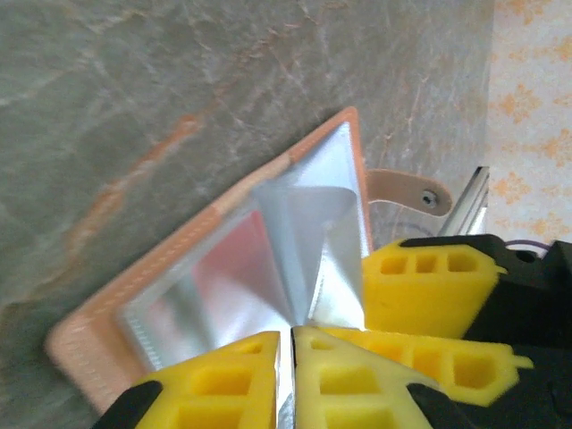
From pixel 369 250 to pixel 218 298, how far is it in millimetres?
140

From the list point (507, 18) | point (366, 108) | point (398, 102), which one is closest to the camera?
point (366, 108)

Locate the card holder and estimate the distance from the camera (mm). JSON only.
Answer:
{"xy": [97, 331], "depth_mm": 87}

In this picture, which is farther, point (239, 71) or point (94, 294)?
point (239, 71)

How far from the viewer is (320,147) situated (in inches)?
6.18

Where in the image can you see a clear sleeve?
(313, 231)

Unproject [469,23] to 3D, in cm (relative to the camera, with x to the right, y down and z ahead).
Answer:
(20.0, -20.4, 37.0)

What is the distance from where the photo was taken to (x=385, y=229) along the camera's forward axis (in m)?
0.25

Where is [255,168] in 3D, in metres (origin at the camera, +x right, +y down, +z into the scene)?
(-0.010, -0.018, 0.136)

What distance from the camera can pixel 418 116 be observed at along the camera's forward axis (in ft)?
0.91

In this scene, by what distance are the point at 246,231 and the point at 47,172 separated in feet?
0.21

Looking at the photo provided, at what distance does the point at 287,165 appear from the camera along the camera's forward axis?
14.5cm

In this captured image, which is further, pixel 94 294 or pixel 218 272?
pixel 218 272

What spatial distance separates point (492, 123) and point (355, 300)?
578 mm

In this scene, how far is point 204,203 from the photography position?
11.8 cm

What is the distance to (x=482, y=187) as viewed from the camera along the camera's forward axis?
1.899 ft

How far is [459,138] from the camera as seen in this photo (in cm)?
40.2

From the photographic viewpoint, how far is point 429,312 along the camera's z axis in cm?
13.5

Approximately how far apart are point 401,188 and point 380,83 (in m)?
0.07
